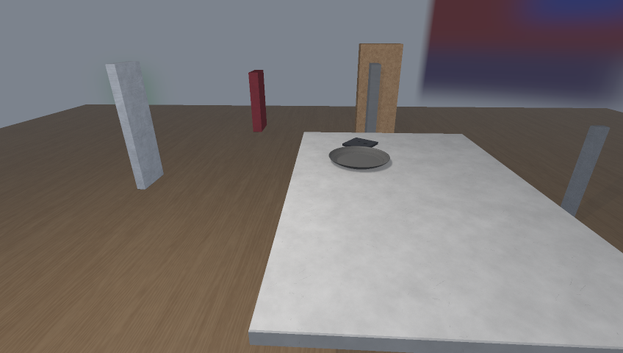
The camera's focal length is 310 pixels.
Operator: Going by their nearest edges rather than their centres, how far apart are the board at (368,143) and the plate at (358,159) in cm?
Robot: 1.4 cm
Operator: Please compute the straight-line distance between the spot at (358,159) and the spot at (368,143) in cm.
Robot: 15.8 cm
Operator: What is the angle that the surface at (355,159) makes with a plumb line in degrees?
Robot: 90°
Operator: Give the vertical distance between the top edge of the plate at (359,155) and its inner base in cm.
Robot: 1.8 cm
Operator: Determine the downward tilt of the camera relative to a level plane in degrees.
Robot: 24°
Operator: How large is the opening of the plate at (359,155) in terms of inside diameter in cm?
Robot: 19.2 cm
